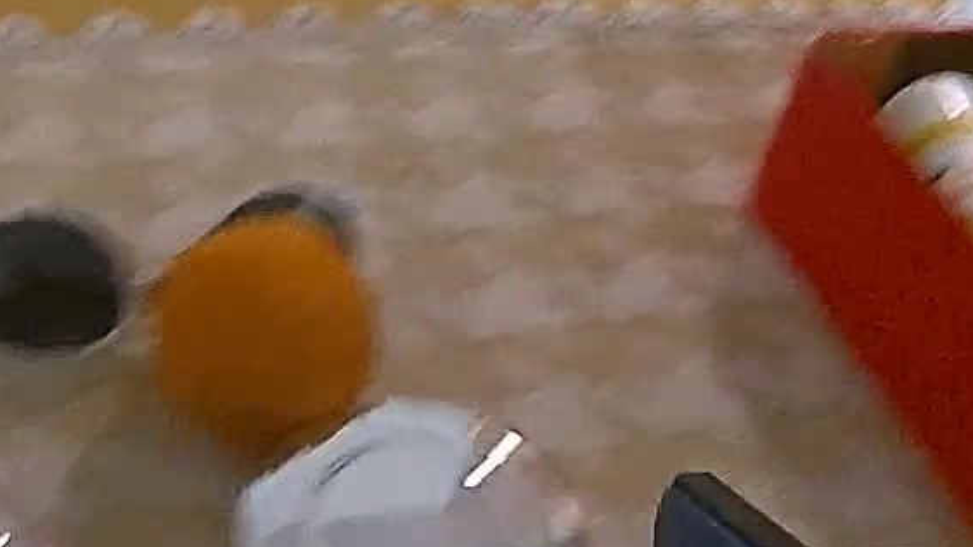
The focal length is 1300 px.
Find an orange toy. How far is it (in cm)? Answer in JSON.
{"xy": [265, 315], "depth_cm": 28.8}
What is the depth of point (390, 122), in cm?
42.3
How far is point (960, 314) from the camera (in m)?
0.32
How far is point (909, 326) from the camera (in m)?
0.34
